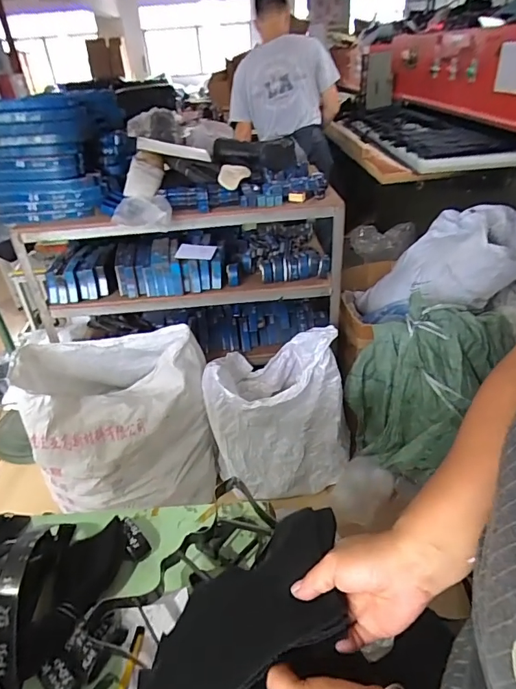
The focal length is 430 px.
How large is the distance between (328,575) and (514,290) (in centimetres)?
153.1

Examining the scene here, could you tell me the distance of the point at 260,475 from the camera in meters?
1.601

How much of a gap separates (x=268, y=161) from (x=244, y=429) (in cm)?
97.9

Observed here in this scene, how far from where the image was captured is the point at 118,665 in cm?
58.5

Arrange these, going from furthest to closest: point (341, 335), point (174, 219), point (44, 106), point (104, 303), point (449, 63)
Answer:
1. point (449, 63)
2. point (341, 335)
3. point (104, 303)
4. point (174, 219)
5. point (44, 106)

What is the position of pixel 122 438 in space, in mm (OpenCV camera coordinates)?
(-441, 304, 1412)

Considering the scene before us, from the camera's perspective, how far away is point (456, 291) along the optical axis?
1636 mm

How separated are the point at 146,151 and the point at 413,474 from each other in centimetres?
138.4

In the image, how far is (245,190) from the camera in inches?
55.89

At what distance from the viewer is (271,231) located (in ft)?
6.243

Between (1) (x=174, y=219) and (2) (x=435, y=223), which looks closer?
(1) (x=174, y=219)

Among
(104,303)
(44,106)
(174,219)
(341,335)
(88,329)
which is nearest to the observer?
(44,106)

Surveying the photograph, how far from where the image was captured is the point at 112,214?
136.6cm

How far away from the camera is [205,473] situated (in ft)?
5.449

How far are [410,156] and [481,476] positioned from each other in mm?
1709

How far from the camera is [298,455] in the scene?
1638 mm

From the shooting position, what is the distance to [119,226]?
1.325 m

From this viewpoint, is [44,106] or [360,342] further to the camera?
[360,342]

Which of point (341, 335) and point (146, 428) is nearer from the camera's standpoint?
point (146, 428)

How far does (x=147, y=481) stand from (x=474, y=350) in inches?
46.63

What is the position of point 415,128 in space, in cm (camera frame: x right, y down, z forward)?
(73.9, -101.2, 203.3)

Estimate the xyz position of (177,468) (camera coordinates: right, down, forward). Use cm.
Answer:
(-28.9, 44.4, 155.4)

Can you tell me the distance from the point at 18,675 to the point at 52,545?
0.603 feet
